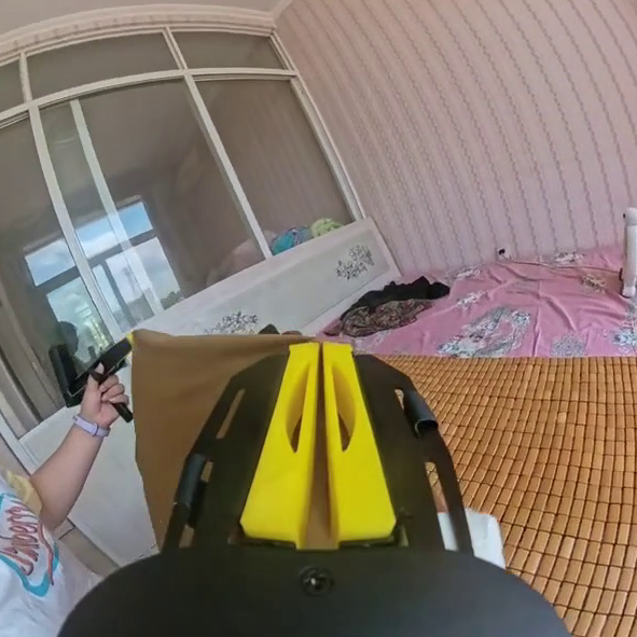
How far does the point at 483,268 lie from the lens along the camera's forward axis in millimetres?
1515

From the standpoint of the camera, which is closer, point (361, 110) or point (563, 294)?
point (563, 294)

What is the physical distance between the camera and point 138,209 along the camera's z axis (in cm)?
120.7

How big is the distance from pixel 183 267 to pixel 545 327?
1.486 metres

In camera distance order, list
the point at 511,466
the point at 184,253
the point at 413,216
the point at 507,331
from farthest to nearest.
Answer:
the point at 413,216
the point at 184,253
the point at 507,331
the point at 511,466

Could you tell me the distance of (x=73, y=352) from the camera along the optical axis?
3.322ft

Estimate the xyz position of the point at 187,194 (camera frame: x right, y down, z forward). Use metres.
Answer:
(-0.651, -0.626, 1.368)

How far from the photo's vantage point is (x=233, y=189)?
1485 millimetres

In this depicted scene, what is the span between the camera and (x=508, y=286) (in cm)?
120.4

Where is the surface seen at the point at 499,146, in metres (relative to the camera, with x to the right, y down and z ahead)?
(0.949, -0.929, 1.297)

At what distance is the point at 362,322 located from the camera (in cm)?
145.5

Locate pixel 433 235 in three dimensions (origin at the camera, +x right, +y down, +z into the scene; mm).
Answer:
(721, -528, 1791)

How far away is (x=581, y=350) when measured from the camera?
2.057 ft

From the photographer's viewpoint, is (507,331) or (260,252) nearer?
(507,331)

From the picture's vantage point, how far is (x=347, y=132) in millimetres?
1823

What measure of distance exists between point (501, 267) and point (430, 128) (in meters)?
0.880

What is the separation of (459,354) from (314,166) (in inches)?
63.17

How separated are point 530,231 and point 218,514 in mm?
1853

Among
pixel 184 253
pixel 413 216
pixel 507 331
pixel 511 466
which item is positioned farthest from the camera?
pixel 413 216

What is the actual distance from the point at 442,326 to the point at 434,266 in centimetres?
87.2

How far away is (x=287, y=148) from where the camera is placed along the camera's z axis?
5.950 feet

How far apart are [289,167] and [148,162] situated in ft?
2.897
